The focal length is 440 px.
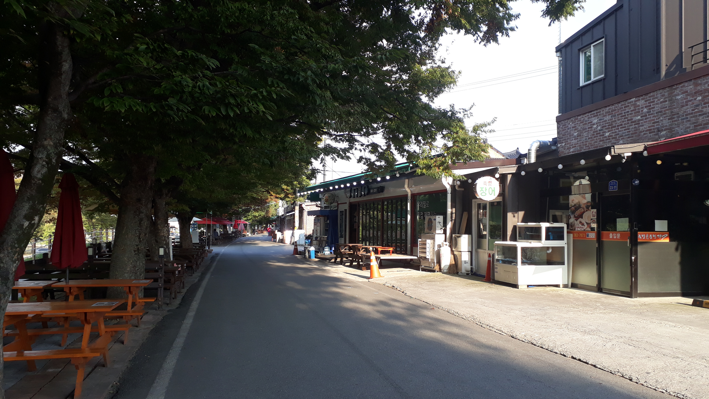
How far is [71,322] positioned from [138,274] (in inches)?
67.4

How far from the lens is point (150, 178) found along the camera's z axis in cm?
980

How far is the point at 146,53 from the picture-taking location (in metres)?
5.66

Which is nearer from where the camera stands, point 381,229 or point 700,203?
point 700,203

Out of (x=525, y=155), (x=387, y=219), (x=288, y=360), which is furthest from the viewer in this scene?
(x=387, y=219)

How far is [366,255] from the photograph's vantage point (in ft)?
60.2

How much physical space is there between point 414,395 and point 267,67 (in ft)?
15.4

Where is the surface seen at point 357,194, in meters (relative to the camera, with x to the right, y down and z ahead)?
(0.16, -0.29, 25.16)

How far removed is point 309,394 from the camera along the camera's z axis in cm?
454

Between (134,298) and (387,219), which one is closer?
(134,298)

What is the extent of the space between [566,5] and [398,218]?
1288cm

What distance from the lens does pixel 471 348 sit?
6246 millimetres

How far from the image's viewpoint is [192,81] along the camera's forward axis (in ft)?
17.6

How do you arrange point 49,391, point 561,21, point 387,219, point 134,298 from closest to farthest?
1. point 49,391
2. point 134,298
3. point 561,21
4. point 387,219

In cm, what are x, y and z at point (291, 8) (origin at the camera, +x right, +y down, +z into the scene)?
(-104, -312, 716)

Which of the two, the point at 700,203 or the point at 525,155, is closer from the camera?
the point at 700,203

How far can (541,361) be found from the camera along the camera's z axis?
5.70 metres

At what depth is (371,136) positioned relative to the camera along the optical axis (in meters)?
12.6

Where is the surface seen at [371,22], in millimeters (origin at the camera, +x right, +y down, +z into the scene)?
(371, -3890, 9594)

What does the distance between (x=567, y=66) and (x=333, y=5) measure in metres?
9.76

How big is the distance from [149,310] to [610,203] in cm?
1103

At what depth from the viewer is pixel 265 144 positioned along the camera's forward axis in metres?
7.51

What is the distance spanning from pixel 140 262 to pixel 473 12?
9.48 meters
